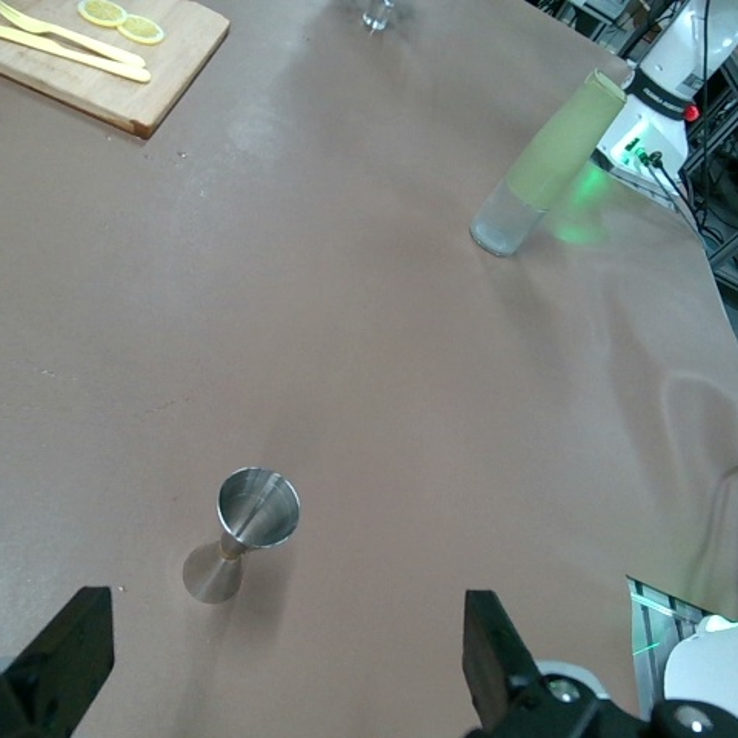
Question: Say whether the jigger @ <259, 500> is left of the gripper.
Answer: Yes

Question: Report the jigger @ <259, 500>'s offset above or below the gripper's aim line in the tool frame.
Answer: 2.6 cm down

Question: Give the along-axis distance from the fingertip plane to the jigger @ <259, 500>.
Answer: 18.0 cm

